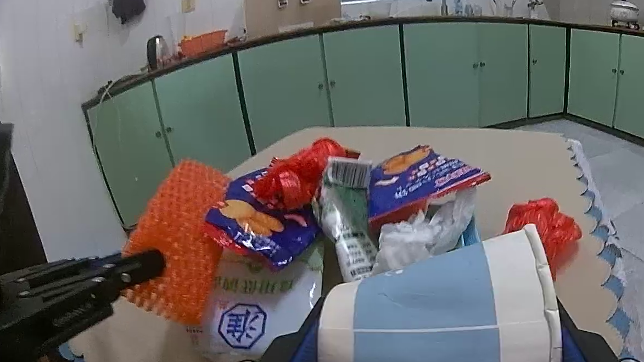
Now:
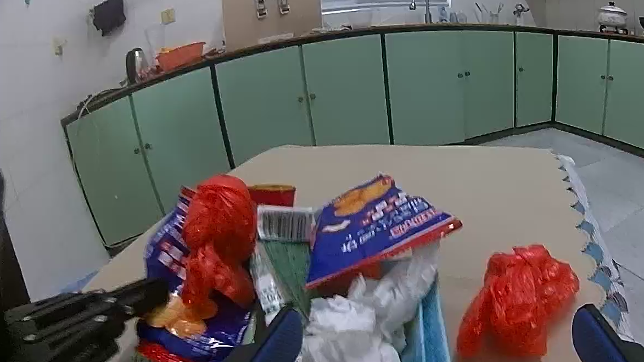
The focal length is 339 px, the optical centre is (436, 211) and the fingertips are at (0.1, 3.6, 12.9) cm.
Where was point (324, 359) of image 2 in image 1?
[397, 263]
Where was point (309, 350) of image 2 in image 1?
[384, 257]
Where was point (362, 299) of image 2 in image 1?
[421, 225]
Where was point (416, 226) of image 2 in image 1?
[456, 177]
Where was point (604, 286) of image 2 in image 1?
[603, 238]
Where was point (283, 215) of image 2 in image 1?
[348, 165]
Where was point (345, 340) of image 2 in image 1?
[413, 247]
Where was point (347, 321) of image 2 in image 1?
[413, 236]
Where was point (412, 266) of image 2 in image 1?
[456, 205]
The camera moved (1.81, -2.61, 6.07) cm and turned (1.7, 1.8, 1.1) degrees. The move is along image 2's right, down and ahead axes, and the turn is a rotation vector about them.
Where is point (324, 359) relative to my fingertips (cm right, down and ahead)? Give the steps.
Same point in image 1: (397, 263)
Lens distortion: too large to triangulate
Depth ~ 12.9 cm
Right of the camera ~ -4.8 cm
Down from the camera ~ 6.3 cm
From the fingertips = (right, down, depth) - fingertips = (-4.8, 6.3, 12.9) - (0.1, 3.6, 12.9) = (-4.9, 2.7, 0.0) cm
Between the fingers? no
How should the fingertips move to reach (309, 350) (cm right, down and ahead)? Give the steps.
Same point in image 1: (384, 257)
Lens distortion: too large to triangulate
Depth ~ 13.2 cm
Right of the camera ~ -5.6 cm
Down from the camera ~ 6.1 cm
From the fingertips = (right, down, depth) - fingertips = (-5.6, 6.1, 13.2) - (0.1, 3.6, 12.9) = (-5.7, 2.5, 0.3) cm
Between the fingers? no
